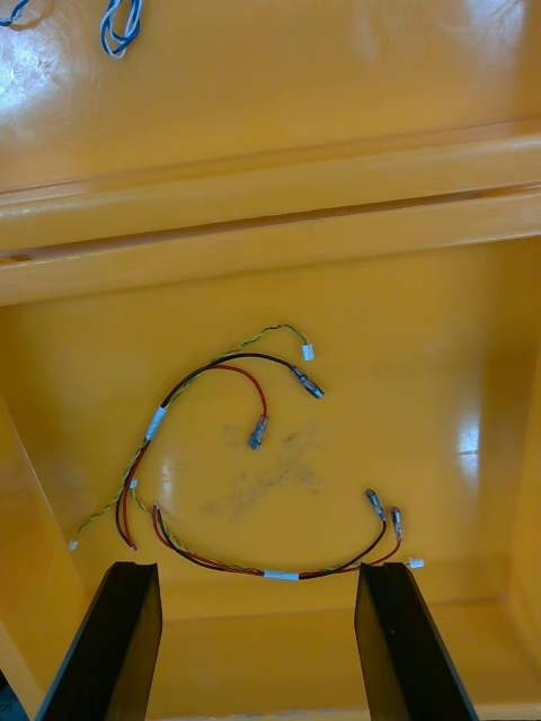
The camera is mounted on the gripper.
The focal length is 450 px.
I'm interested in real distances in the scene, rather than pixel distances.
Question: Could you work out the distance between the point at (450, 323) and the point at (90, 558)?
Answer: 11 in

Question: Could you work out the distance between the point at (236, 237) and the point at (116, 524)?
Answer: 9 in

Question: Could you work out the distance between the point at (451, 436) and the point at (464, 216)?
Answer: 6 in

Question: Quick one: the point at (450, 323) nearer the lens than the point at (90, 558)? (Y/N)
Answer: Y

